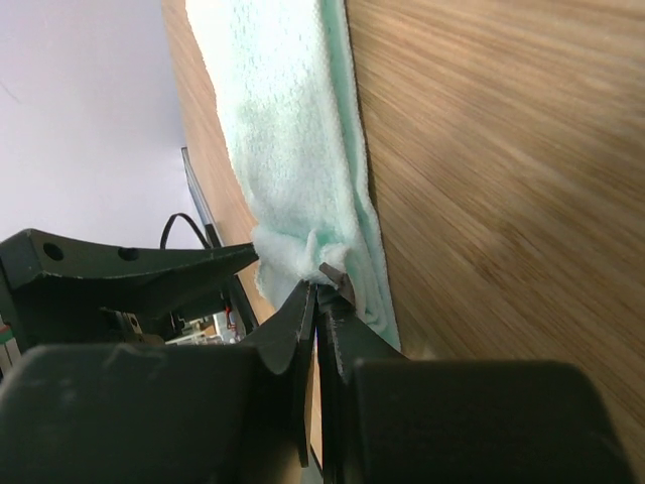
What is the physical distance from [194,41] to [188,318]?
0.987 ft

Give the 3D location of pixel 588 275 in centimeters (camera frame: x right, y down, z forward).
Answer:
(4.5, 0.6, 6.7)

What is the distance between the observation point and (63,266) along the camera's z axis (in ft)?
0.47

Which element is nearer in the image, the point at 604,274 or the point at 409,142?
the point at 604,274

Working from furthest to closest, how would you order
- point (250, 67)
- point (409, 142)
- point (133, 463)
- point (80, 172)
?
point (80, 172), point (250, 67), point (409, 142), point (133, 463)

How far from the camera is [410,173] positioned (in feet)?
0.35

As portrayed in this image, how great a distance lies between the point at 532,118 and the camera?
0.226 feet

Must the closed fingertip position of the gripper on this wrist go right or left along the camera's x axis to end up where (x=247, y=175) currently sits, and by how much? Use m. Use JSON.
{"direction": "left", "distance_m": 0.033}

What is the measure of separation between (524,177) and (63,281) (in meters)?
0.15

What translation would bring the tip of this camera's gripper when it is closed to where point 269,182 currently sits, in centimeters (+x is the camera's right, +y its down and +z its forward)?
(-2.0, -4.3, 1.7)

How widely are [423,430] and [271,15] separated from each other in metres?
0.14

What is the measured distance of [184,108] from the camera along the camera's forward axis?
529 millimetres

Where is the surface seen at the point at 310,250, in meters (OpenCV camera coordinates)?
(-0.005, 0.003, 0.139)

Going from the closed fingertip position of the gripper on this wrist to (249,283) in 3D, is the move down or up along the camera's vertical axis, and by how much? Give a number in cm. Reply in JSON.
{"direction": "down", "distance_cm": 2.6}

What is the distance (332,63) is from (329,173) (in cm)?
3.5

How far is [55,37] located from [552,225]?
67.0 centimetres

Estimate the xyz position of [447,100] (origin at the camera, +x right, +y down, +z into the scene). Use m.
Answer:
(0.027, -0.031, 0.087)

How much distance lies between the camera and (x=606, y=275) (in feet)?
0.21

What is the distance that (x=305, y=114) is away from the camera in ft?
0.44

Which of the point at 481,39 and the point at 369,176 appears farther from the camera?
the point at 369,176

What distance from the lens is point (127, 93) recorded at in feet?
1.99

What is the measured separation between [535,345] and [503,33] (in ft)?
0.20

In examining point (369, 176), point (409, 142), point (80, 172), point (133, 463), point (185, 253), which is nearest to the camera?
point (133, 463)

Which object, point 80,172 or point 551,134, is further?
point 80,172

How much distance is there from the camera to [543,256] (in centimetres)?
7.4

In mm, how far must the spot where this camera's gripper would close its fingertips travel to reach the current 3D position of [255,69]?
89

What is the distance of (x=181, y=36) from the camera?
0.41 meters
